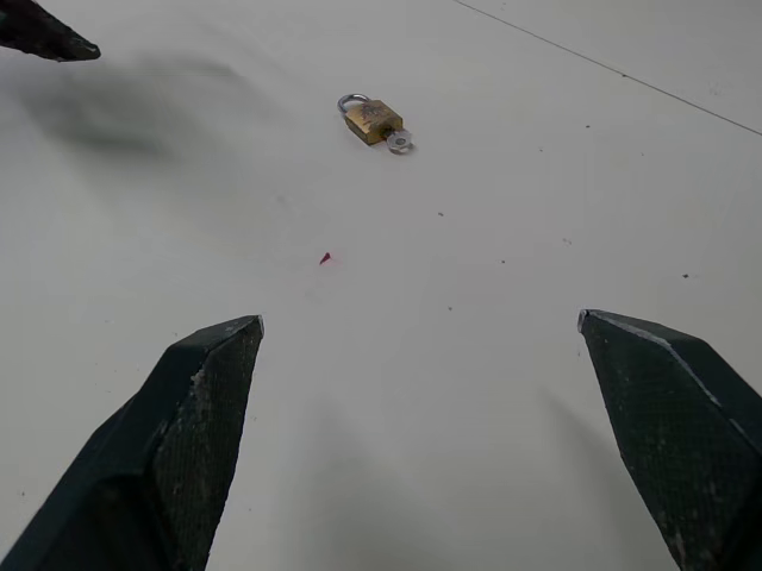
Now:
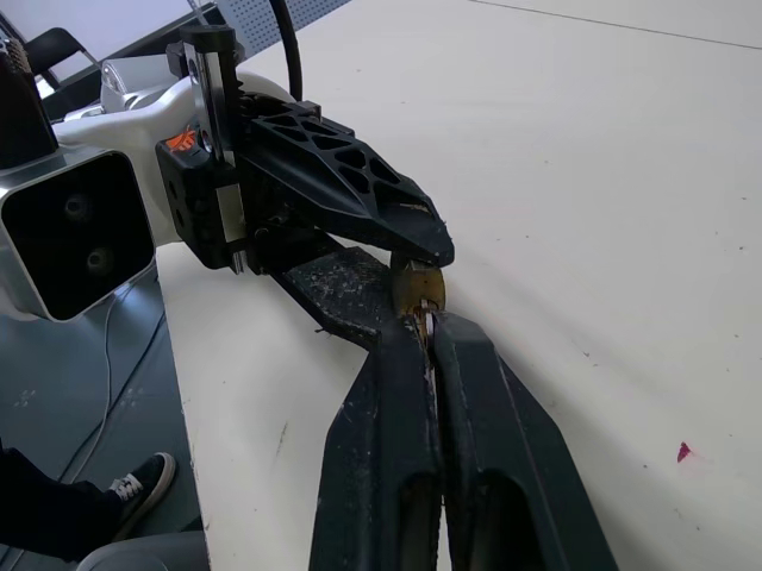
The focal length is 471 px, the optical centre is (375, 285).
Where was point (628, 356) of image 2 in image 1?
[319, 219]
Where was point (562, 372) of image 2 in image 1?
[267, 231]
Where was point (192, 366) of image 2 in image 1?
out of view
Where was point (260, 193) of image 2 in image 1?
out of view
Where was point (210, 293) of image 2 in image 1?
out of view
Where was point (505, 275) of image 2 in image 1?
[241, 160]
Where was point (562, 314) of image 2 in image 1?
[279, 190]
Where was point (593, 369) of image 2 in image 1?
[291, 228]
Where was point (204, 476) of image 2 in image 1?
out of view
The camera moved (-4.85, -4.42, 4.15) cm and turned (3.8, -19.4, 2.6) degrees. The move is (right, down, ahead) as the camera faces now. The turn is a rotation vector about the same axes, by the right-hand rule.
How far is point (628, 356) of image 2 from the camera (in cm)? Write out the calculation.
In image 1: (319, 219)
Lens distortion: small
Corrected for the turn = (319, 219) rotated by (-3.8, 19.4, -2.6) degrees = (478, 249)
Disparity in x = 478 - 628 = -150 px
Pixels from centre = 478 - 375 = 103 px
Depth = (focal length * move right - pixels from centre * move ahead) / disparity = (471 * (-4.85) - 103 * 4.15) / (-150) = (-2284.35 - 427.45) / (-150) = -2711.8 / (-150) = 18.1 cm
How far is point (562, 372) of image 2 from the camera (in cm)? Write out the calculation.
In image 1: (267, 231)
Lens distortion: small
Corrected for the turn = (267, 231) rotated by (-3.8, 19.4, -2.6) degrees = (427, 265)
Disparity in x = 427 - 562 = -135 px
Pixels from centre = 427 - 375 = 52 px
Depth = (focal length * move right - pixels from centre * move ahead) / disparity = (471 * (-4.85) - 52 * 4.15) / (-135) = (-2284.35 - 215.8) / (-135) = -2500.15 / (-135) = 18.5 cm
